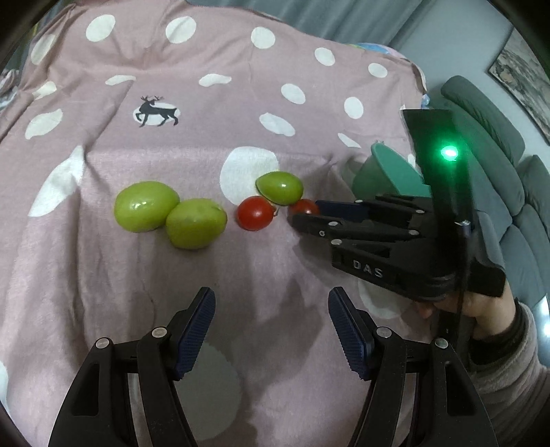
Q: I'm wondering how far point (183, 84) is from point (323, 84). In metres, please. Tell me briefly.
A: Straight-line distance, point (323, 84) to point (183, 84): 0.373 meters.
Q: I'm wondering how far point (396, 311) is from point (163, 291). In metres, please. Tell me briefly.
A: Straight-line distance, point (163, 291) to point (396, 311): 0.204 meters.
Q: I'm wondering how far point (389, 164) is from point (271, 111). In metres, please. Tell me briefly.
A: Straight-line distance, point (271, 111) to point (389, 164): 0.233 meters.
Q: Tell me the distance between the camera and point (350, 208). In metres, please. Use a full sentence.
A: The camera sees point (350, 208) at a depth of 0.187 meters.
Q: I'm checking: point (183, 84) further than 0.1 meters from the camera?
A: yep
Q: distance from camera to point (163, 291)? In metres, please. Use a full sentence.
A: The image puts point (163, 291) at a depth of 0.124 meters.
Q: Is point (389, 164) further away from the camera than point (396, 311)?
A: yep
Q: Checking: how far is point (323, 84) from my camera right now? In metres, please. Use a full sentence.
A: Along the camera's viewing axis, point (323, 84) is 0.463 meters out.
